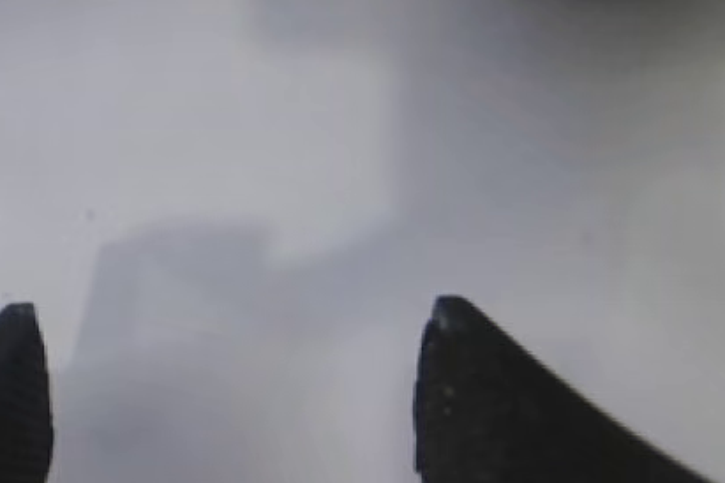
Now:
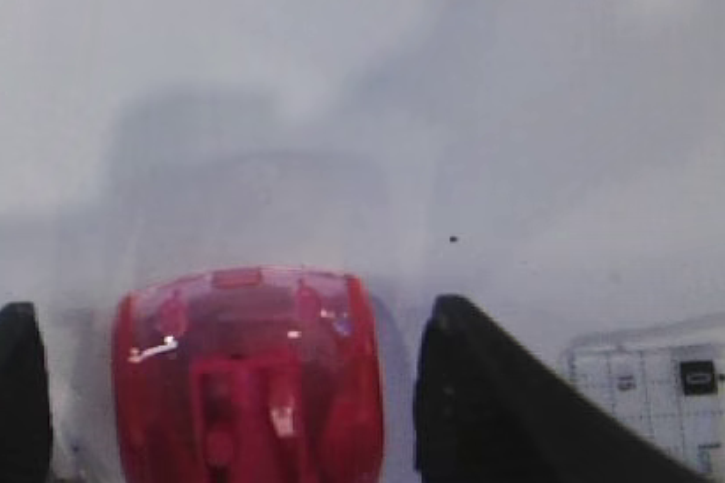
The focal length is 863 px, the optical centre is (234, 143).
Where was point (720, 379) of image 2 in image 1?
out of view
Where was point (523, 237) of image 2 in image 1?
out of view
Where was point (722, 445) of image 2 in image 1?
out of view
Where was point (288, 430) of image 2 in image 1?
out of view
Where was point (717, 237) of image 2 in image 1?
out of view
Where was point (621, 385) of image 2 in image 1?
out of view
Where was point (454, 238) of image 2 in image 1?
out of view
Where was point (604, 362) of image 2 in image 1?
out of view
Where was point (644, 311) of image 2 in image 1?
out of view
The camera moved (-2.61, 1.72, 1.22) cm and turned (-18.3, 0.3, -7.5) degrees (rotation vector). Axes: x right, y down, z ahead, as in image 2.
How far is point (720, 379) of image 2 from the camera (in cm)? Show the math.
Match in image 1: out of view, so can't triangulate
Estimated depth ≈ 13.4 cm
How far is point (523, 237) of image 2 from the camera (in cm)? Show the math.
Match in image 1: out of view, so can't triangulate
Estimated depth ≈ 13.4 cm
